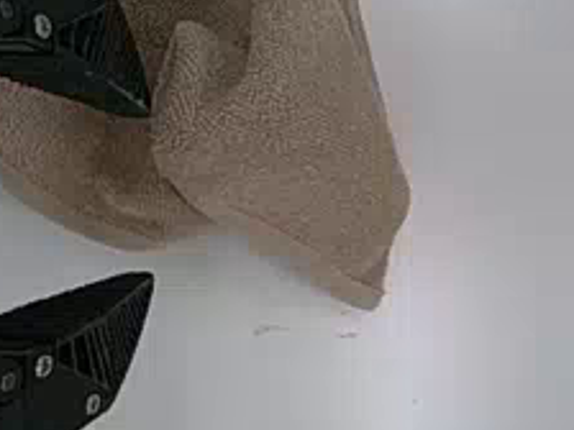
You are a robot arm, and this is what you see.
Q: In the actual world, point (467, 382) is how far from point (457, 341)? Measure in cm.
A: 3 cm
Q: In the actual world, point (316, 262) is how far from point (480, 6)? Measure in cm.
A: 20 cm
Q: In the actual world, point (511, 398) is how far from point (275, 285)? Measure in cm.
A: 19 cm
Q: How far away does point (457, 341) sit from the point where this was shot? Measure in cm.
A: 34 cm
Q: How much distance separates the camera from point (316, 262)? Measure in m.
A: 0.28 m
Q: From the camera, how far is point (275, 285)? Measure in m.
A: 0.29 m
